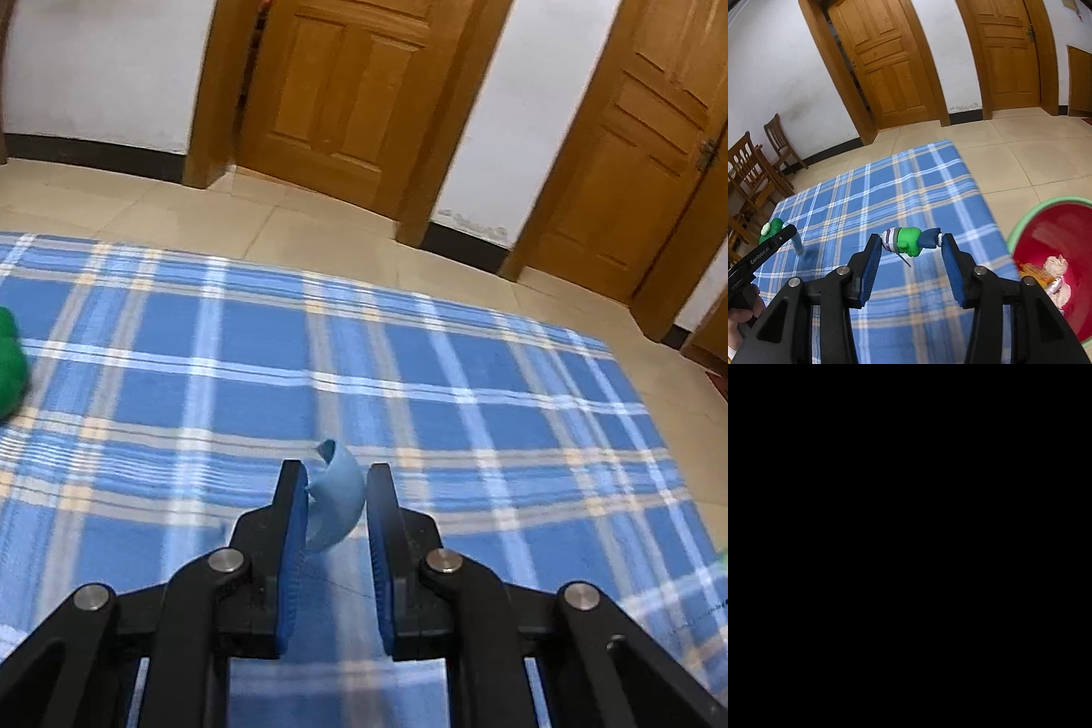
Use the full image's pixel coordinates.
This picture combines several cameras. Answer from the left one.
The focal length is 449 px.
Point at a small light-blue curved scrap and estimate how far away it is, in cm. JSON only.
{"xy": [340, 501], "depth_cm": 12.4}
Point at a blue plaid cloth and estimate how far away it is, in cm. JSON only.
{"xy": [202, 388], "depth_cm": 21.8}
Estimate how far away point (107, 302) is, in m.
0.244
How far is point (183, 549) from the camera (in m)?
0.155
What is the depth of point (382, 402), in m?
0.244
